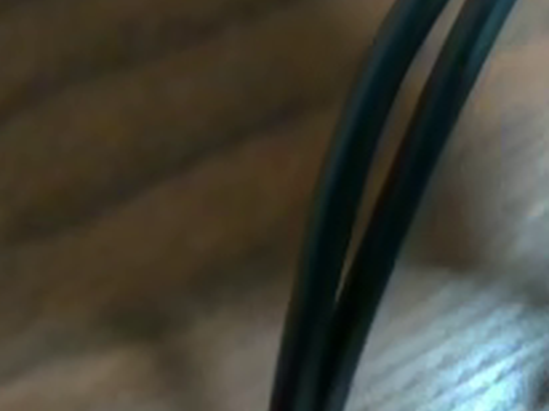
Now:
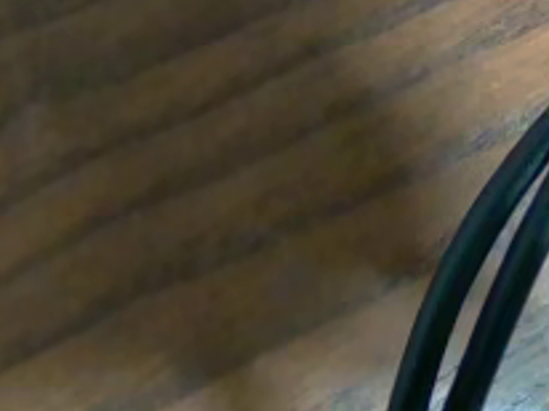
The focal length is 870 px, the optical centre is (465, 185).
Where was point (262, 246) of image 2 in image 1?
[210, 33]
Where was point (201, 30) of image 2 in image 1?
out of view
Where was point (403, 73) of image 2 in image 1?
out of view
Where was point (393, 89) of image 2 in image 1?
out of view
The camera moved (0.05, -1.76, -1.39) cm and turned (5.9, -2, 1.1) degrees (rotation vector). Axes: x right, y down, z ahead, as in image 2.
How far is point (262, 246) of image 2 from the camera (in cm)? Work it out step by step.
Same point in image 1: (210, 33)
Lens distortion: small
Corrected for the turn = (210, 33) rotated by (-5.9, 2, -1.1) degrees = (244, 130)
Parallax in y = 130 − 246 = -116 px
Pixels from centre = 130 − 185 = -55 px
Depth = (focal length × move down − pixels from centre × move ahead) / parallax = (870 × (-1.76) − (-55) × (-1.39)) / (-116) = (-1531.2 − 76.45) / (-116) = -1607.65 / (-116) = 13.9 cm
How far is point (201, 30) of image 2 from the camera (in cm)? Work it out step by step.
Same point in image 1: out of view, so can't triangulate
Depth by eye ≈ 13.5 cm
